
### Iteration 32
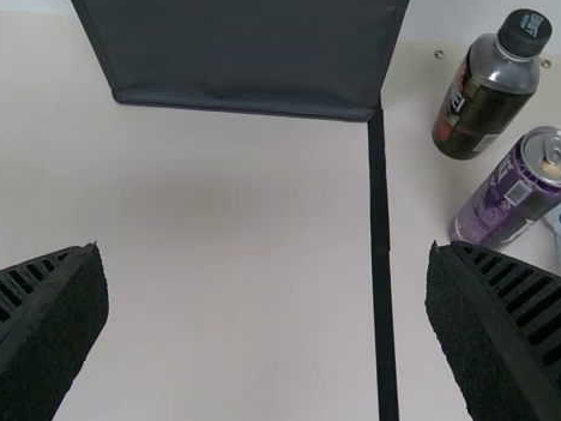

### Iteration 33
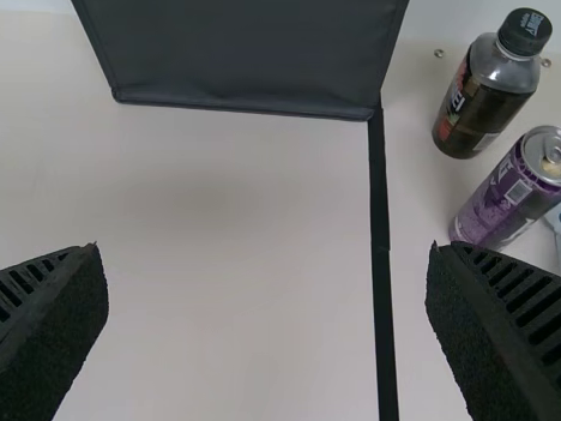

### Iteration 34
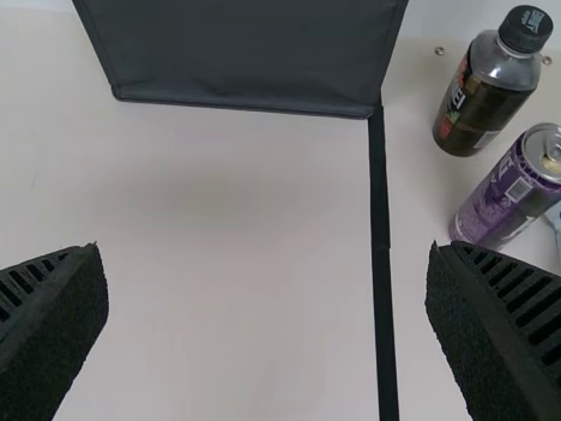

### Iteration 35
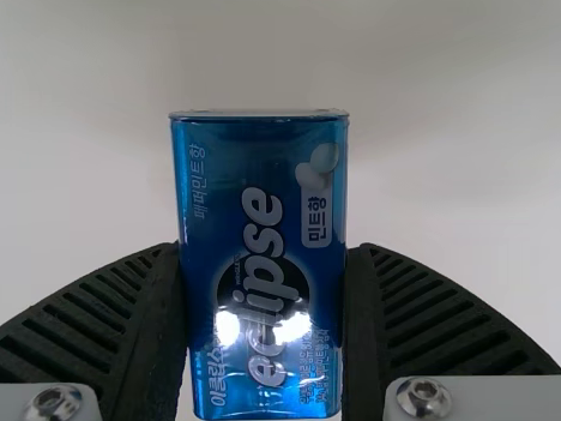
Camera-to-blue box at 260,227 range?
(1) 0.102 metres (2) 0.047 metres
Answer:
(1)
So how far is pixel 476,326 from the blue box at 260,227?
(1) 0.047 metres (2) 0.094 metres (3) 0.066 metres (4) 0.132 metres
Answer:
(1)
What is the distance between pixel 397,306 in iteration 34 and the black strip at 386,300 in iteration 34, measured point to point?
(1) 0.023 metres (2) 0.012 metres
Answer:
(2)
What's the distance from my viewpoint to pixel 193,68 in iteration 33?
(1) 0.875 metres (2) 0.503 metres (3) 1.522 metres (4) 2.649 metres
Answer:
(2)
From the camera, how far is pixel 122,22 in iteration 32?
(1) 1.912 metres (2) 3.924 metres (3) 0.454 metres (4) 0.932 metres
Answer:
(3)
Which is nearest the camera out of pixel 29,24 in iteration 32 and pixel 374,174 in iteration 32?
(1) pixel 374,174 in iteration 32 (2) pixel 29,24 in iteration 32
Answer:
(1)
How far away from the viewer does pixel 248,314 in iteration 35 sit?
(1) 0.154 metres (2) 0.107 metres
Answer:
(2)
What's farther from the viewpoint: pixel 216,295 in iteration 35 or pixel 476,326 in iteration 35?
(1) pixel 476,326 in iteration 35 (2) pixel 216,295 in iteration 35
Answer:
(2)
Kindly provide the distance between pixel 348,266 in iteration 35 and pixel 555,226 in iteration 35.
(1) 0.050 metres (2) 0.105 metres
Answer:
(2)
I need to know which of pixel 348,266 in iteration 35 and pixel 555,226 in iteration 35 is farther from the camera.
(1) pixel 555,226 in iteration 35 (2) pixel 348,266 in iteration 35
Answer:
(1)
